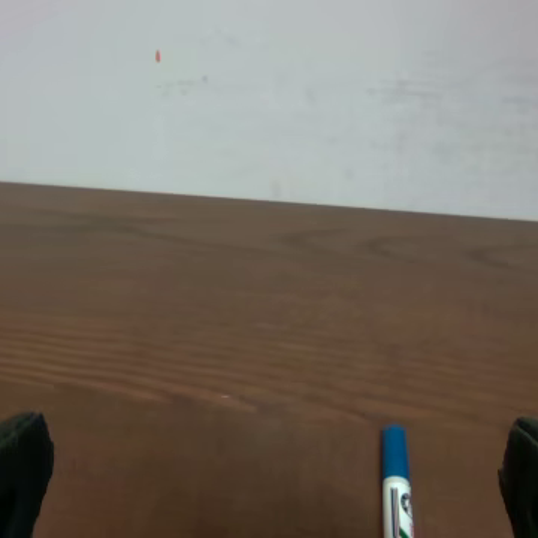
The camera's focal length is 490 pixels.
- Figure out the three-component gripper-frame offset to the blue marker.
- 2.7 inches to the right, 5.8 inches down and 4.4 inches forward to reach the blue marker.
